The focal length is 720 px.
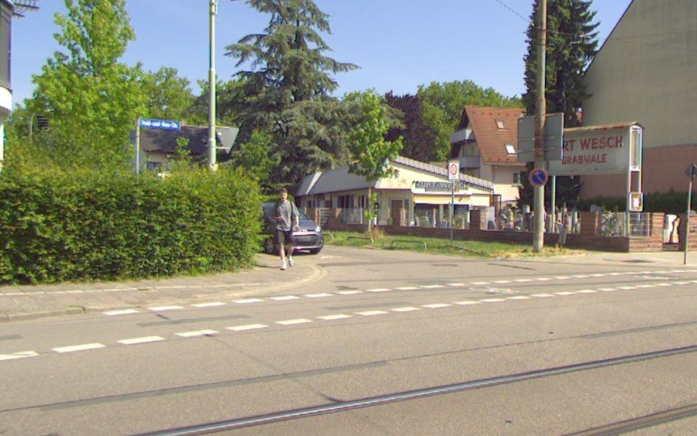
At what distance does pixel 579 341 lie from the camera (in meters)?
8.06

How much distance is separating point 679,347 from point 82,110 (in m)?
19.4

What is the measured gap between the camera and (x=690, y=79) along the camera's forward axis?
131 feet

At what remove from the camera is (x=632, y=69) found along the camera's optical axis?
142ft

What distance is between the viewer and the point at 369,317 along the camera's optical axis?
921 cm

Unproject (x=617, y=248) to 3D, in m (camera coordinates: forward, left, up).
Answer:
(24.92, -9.31, -1.02)

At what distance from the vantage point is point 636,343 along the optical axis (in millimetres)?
7987

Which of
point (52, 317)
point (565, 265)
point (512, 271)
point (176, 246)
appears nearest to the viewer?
point (52, 317)

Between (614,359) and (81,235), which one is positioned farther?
(81,235)

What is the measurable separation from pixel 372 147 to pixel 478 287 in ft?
61.6

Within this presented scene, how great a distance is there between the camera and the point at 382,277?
46.8ft

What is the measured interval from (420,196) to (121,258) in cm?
2876

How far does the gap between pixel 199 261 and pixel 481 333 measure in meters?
8.09

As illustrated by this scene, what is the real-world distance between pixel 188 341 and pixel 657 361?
4761 millimetres

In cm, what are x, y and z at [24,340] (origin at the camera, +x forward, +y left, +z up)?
(758, 341, -124)

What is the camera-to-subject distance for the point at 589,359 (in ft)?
23.7

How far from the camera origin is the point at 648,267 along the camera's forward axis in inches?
714

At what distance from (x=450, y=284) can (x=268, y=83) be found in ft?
219

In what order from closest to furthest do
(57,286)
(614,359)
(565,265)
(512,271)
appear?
(614,359)
(57,286)
(512,271)
(565,265)

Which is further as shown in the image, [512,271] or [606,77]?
[606,77]

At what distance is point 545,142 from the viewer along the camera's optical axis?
24.1 metres

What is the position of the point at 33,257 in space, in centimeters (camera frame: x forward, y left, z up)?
(1255, 551, -66)

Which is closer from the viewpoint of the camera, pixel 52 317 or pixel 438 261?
pixel 52 317
